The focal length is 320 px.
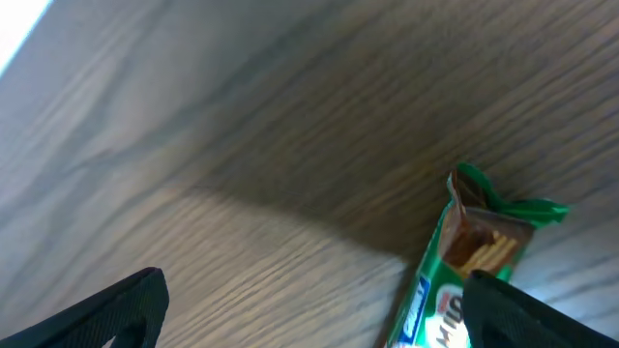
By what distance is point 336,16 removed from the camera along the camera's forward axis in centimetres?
14.0

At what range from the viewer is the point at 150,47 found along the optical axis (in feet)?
0.58

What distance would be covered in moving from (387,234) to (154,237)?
5.20 inches

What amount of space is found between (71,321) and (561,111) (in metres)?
0.16

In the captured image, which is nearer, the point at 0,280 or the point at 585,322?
the point at 585,322

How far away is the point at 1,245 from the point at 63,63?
0.477 ft

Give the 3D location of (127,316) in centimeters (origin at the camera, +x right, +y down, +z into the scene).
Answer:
(-4.6, 3.5, 7.8)

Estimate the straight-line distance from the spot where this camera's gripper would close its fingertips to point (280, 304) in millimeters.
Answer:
69

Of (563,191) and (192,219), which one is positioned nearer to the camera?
(563,191)

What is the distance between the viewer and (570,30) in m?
0.11

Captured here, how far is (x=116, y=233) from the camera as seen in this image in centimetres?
19.1

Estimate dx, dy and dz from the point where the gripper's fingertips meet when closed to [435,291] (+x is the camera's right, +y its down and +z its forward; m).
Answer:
(0.045, 0.008, 0.017)

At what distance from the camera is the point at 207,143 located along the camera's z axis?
0.543 feet

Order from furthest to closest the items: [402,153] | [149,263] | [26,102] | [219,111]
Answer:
[26,102]
[149,263]
[219,111]
[402,153]

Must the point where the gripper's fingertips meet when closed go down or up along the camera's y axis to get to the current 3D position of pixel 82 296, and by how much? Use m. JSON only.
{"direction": "down", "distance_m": 0.046}

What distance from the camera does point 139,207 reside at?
7.23 inches

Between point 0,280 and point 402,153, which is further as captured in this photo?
point 0,280

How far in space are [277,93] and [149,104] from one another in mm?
80

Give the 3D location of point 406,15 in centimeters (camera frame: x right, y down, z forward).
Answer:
(3.9, -6.6, 13.0)

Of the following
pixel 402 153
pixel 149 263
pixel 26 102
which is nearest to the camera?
pixel 402 153

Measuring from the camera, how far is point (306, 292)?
15.1 centimetres

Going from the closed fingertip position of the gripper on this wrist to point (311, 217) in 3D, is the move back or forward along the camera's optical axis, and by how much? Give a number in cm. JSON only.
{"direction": "forward", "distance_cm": 5.2}

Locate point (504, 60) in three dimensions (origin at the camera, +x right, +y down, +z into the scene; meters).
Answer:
(0.074, -0.044, 0.119)

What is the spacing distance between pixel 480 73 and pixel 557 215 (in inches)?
2.30

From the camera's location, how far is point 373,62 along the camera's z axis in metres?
0.14

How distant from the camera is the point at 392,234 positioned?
0.446ft

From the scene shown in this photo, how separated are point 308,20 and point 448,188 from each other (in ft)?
0.32
